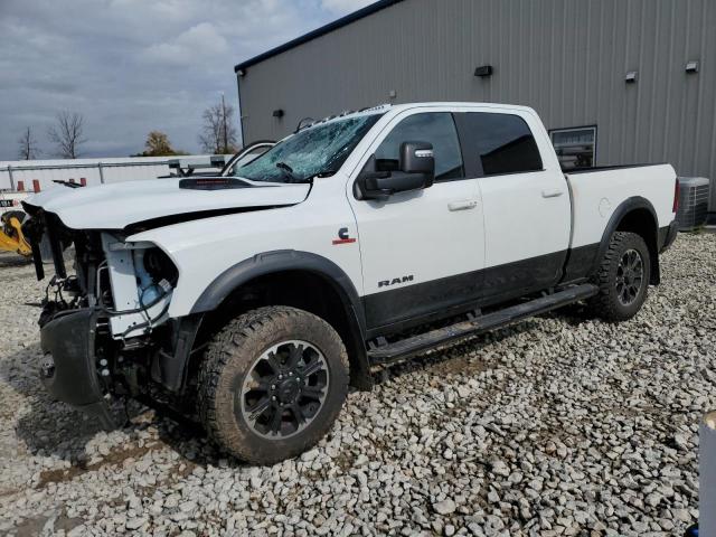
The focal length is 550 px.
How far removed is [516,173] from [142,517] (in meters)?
3.31

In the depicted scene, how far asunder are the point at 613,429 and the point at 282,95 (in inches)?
772

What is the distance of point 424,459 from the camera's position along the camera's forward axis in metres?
3.08

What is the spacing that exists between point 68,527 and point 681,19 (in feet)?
39.5

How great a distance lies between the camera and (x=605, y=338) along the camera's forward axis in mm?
4844

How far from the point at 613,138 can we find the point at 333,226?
33.8ft

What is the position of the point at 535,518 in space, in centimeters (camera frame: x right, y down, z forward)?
(82, 115, 254)

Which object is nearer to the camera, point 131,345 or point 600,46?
point 131,345

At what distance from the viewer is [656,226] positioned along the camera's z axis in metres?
5.33

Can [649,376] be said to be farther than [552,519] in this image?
Yes

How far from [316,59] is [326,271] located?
1729 centimetres

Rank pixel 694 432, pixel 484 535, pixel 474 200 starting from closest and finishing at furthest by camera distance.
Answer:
pixel 484 535 → pixel 694 432 → pixel 474 200

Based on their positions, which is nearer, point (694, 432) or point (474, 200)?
point (694, 432)

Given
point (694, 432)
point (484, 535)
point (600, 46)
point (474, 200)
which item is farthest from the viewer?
point (600, 46)

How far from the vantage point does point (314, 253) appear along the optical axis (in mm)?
3092

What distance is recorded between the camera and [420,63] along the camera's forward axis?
1528 cm

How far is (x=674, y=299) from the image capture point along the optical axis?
5.88 meters

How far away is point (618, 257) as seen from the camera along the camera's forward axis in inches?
195

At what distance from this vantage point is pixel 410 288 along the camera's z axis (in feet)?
11.7

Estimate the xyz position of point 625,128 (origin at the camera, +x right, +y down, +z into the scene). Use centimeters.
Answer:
(548, -287, 1130)

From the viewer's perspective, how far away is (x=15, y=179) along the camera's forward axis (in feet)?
67.9

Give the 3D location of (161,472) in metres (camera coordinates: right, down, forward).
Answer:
(-1.10, 1.15, 3.10)

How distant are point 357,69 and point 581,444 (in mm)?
15903
